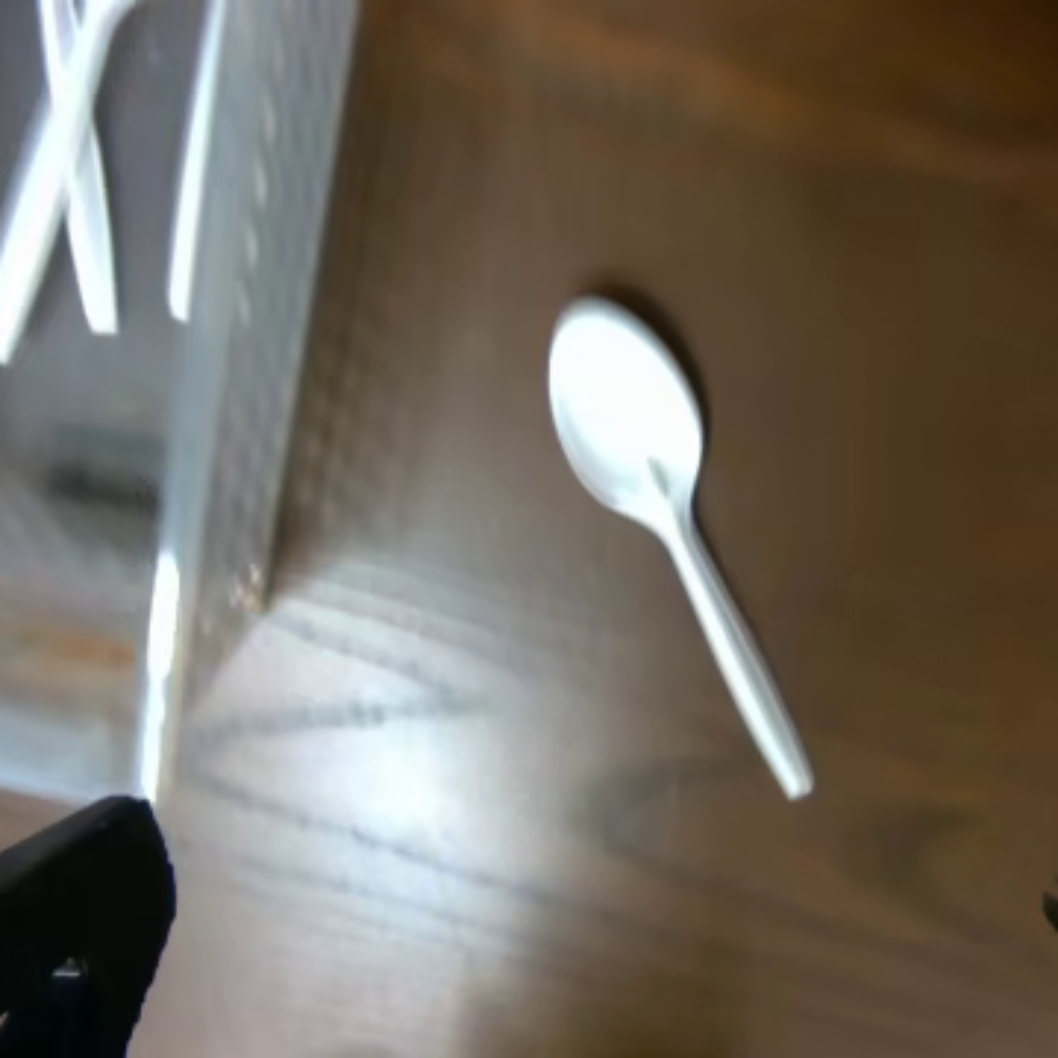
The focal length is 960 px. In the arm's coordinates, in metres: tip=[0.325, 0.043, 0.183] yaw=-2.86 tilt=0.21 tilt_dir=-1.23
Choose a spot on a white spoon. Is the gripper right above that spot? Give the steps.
White spoon: pixel (627, 421)
Spot straight below the gripper: (608, 497)
Error right in the image ~ 0.005 m
Error up in the image ~ 0.022 m
Image right, in the arm's axes = (cos(yaw), sin(yaw)) = (cos(-2.86), sin(-2.86)) = (-0.961, -0.278)
Image up, in the arm's axes = (-sin(yaw), cos(yaw)) = (0.278, -0.961)
Move = error right * image right + error up * image up = 0.005 * (-0.961, -0.278) + 0.022 * (0.278, -0.961) = (0.001, -0.023) m
New position = tip + move = (0.325, 0.043) + (0.001, -0.023) = (0.326, 0.020) m
Length of the move = sqrt(0.001**2 + (-0.023)**2) = 0.023 m
Lined up (within 0.02 m)? 0.023 >= 0.02, so no
